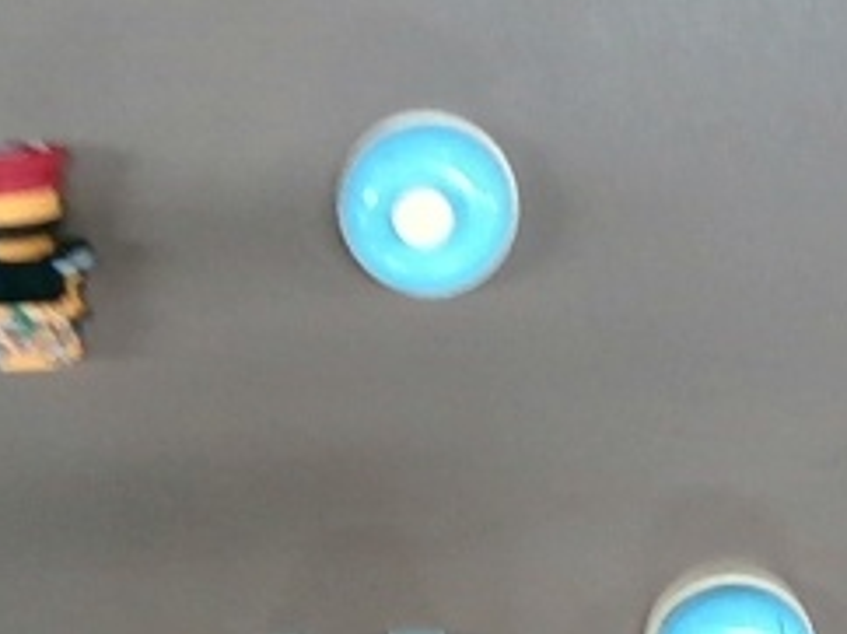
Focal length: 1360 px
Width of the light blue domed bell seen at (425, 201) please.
Around 0.061 m.
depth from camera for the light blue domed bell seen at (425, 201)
Around 0.448 m.
